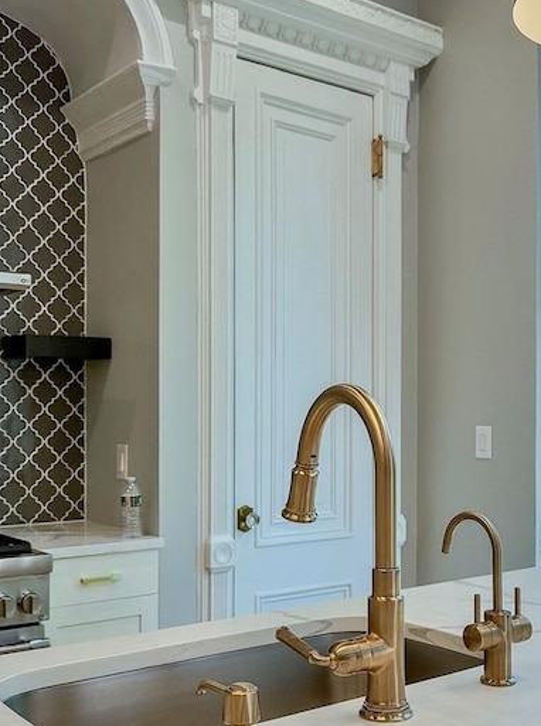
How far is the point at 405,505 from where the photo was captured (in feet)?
10.9

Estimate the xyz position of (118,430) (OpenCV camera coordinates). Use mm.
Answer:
(-457, 207, 2895)

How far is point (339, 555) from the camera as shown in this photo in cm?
308

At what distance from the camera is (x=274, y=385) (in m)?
2.95

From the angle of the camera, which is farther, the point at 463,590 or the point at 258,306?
the point at 258,306

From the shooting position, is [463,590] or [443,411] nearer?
[463,590]

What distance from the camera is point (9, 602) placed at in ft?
7.69

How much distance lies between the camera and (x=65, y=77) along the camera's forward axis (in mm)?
3145

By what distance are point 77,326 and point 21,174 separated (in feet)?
1.63

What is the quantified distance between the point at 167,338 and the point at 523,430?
1.13 metres

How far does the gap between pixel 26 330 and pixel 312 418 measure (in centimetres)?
210

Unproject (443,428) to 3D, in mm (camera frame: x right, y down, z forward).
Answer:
(597, 224, 3222)

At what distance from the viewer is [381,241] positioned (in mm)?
3235

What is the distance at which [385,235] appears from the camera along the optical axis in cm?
324

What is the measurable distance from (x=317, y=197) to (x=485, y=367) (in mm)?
778

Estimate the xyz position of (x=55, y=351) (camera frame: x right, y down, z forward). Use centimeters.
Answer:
(-63, -3, 285)

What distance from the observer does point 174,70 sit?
2.75 meters

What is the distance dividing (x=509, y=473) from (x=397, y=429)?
0.46 m

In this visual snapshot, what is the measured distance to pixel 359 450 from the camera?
3.15 metres

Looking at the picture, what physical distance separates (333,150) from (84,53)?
828 mm
